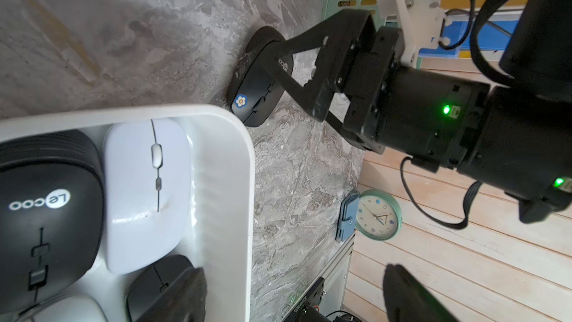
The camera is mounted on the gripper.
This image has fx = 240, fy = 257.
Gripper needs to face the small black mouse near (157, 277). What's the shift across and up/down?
11.1 cm to the left, then 9.3 cm down
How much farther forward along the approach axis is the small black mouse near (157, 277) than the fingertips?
6.3 cm
